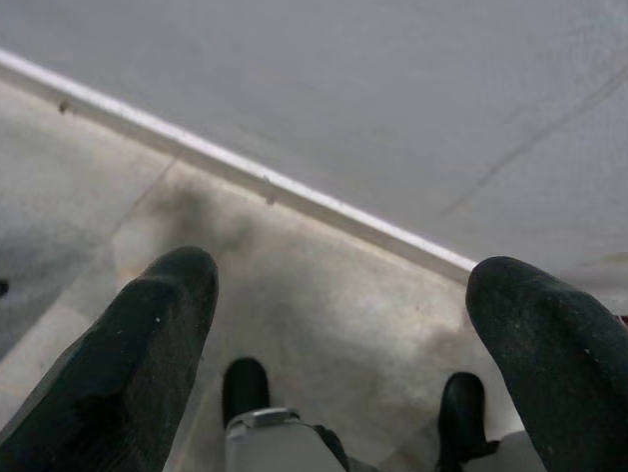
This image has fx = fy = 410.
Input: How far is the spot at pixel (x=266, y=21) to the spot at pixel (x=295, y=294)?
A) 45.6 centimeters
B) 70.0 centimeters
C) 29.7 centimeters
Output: A
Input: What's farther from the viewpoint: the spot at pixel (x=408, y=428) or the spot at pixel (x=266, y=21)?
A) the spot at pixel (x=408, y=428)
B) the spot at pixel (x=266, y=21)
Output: A
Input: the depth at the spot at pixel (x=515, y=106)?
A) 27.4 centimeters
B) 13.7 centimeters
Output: A
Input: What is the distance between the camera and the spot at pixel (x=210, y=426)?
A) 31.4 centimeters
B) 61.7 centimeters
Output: B
